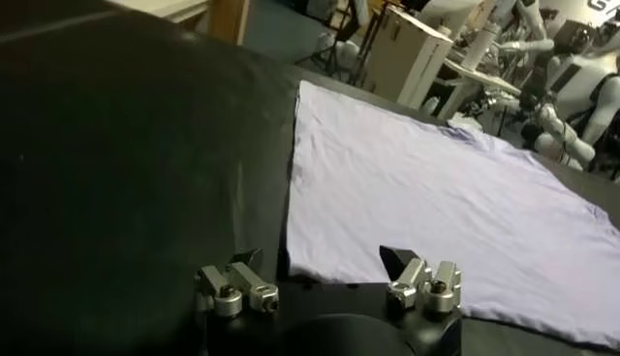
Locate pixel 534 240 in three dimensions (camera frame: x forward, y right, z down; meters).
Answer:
(0.401, 0.286, 0.079)

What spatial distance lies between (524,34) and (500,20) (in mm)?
230

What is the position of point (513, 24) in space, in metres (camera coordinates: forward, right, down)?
(2.574, 1.665, -1.261)

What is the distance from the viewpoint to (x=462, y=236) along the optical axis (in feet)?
1.164

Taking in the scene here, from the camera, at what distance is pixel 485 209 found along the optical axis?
16.65 inches

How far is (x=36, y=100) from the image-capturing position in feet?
0.986

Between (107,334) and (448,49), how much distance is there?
1397 mm

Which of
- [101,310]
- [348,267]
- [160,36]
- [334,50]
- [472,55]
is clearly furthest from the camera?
[334,50]

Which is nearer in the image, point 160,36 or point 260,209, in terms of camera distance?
point 260,209

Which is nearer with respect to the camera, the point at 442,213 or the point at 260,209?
the point at 260,209

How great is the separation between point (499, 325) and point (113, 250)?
0.311 metres

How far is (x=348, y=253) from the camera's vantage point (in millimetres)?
274

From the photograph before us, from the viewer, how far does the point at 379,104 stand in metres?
0.620

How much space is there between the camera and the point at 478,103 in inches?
86.68

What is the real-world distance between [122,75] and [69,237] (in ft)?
0.839

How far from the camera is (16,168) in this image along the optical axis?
0.233 meters

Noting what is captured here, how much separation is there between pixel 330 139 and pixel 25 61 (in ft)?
1.172

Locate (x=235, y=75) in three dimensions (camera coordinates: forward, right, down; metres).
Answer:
(0.502, -0.118, -0.163)

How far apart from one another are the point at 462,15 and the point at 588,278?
2.346 meters

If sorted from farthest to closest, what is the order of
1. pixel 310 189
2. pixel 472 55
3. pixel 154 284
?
pixel 472 55 > pixel 310 189 > pixel 154 284

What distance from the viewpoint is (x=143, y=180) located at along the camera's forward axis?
0.266m

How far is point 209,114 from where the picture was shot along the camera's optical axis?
0.384 metres
